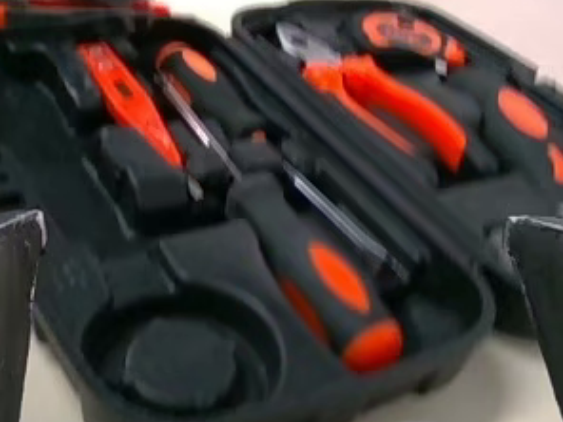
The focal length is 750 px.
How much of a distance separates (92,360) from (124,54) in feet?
0.622

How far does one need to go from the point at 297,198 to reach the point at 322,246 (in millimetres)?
29

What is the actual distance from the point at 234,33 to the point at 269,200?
138 millimetres

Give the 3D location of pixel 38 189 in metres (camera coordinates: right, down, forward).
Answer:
(-0.095, -0.009, 0.288)

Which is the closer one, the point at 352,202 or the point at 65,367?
the point at 65,367

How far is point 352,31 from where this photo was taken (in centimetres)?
41.3

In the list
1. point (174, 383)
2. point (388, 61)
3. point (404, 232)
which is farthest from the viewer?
point (388, 61)

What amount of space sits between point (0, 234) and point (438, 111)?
294mm

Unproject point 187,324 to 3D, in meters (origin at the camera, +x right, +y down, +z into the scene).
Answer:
(-0.030, 0.036, 0.236)

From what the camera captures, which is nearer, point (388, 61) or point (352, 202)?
point (352, 202)

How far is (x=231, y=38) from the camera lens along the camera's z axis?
38.5 cm

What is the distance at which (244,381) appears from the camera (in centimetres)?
22.4

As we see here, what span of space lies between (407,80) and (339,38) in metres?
0.051

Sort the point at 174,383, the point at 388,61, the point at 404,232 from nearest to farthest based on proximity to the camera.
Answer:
the point at 174,383 → the point at 404,232 → the point at 388,61

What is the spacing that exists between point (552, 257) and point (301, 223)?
190 mm

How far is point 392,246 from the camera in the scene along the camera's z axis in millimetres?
275

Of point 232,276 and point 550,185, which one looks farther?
point 550,185

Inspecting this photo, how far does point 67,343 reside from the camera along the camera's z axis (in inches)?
8.62

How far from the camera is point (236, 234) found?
0.269m

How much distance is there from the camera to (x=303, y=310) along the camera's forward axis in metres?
0.253

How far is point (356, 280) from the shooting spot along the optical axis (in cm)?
26.2

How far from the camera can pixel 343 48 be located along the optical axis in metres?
0.408

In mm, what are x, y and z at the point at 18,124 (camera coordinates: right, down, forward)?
(-116, -38, 322)
